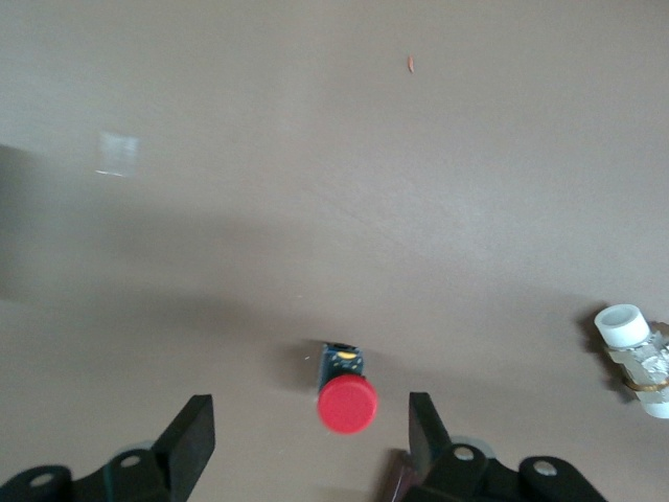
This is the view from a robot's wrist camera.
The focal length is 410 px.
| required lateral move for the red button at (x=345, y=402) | right |
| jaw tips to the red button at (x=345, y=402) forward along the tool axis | 8 centimetres |
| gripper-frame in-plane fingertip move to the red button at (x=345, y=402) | 1 centimetre right, 4 centimetres down |
